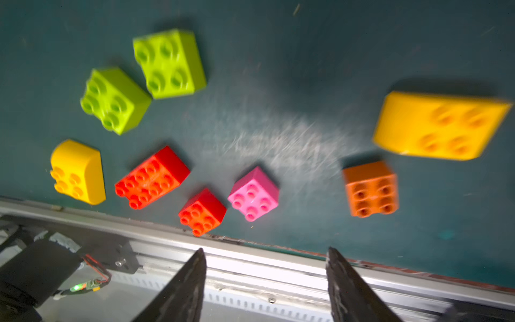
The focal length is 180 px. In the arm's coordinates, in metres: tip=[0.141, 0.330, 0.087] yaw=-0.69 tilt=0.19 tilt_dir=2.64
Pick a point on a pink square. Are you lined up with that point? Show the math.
Pink square: pixel (253, 194)
Spot straight below the gripper: (276, 174)
Error right in the image ≈ -0.017 m
Error up in the image ≈ -0.008 m
Image right, in the arm's axes = (cos(yaw), sin(yaw)) = (cos(-0.69), sin(-0.69)) = (0.771, -0.637)
Image up, in the arm's axes = (-sin(yaw), cos(yaw)) = (0.637, 0.771)
Move = error right × image right + error up × image up = -0.017 × (0.771, -0.637) + (-0.008) × (0.637, 0.771) = (-0.018, 0.005) m
New position = tip + move = (0.141, 0.330) + (-0.018, 0.005) = (0.123, 0.335) m
Length of the move = √((-0.018)² + 0.005²) = 0.019 m
Lined up (within 0.02 m)? 0.019 < 0.02, so yes
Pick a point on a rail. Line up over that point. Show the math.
Rail: pixel (264, 263)
Spot straight below the gripper: (276, 174)
Error right in the image ≈ -0.010 m
Error up in the image ≈ -0.125 m
Image right, in the arm's axes = (cos(yaw), sin(yaw)) = (cos(-0.69), sin(-0.69)) = (0.771, -0.637)
Image up, in the arm's axes = (-sin(yaw), cos(yaw)) = (0.637, 0.771)
Move = error right × image right + error up × image up = -0.010 × (0.771, -0.637) + (-0.125) × (0.637, 0.771) = (-0.087, -0.090) m
New position = tip + move = (0.141, 0.330) + (-0.087, -0.090) = (0.054, 0.240) m
Length of the move = √((-0.087)² + (-0.090)²) = 0.125 m
Lined up to begin with (within 0.02 m)? 0.125 ≥ 0.02, so no
